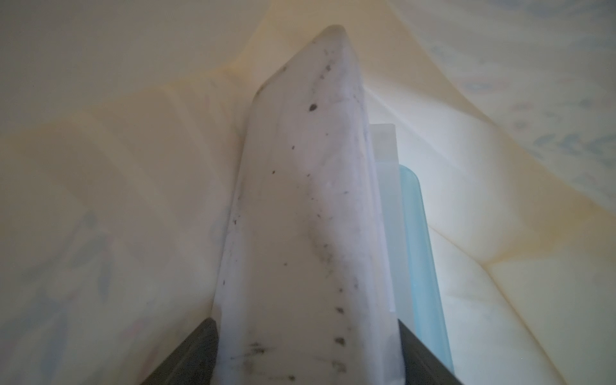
Q: camera distance: point (370, 315) less than point (332, 172)? Reply YES or NO.
A: YES.
Q: Check whether the distance from the camera to point (334, 204) is below 6 cm. Reply YES or NO.
A: NO.
Q: Distance, point (334, 204) to point (432, 362)?
A: 5.5 cm.
Q: What's the camera's distance to point (227, 288)?
A: 9.7 cm.
Q: the depth at point (197, 345)?
A: 7.5 cm.
